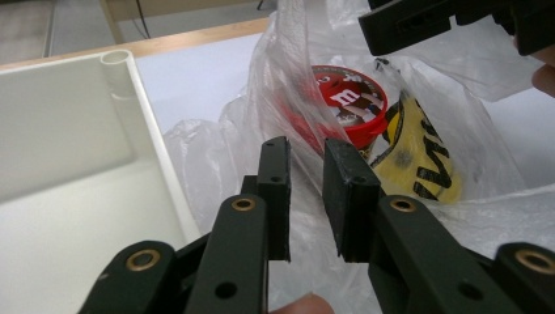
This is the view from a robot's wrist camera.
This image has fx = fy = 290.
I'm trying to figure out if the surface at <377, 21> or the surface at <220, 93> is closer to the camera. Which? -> the surface at <377, 21>
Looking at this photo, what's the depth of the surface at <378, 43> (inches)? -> 5.8 inches
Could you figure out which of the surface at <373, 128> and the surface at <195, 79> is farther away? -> the surface at <195, 79>
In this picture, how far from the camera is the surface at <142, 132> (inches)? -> 8.0 inches
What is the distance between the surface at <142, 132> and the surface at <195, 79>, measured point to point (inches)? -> 4.8 inches
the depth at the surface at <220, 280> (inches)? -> 2.0 inches
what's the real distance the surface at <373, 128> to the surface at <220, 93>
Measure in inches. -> 7.1 inches
